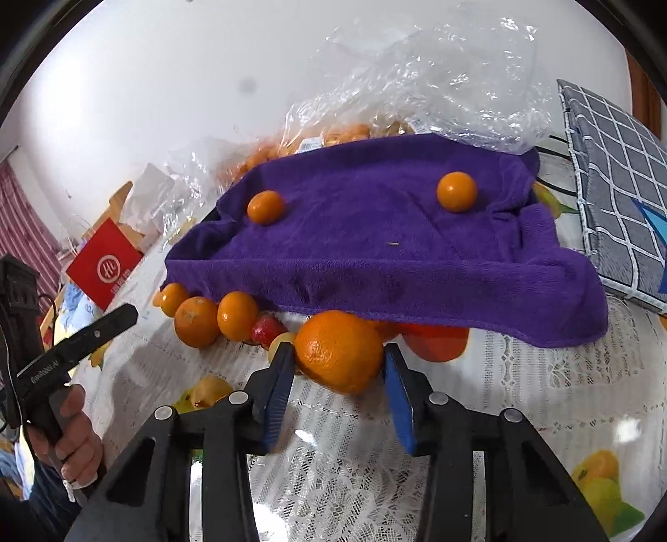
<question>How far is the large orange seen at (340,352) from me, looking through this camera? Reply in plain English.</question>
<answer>Close to 10.5 centimetres.</answer>
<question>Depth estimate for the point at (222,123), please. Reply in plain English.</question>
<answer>Roughly 47.7 centimetres.</answer>
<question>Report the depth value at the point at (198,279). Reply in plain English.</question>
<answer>About 20.7 centimetres.</answer>
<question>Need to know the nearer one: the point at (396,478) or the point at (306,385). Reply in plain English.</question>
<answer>The point at (396,478) is the nearer one.</answer>
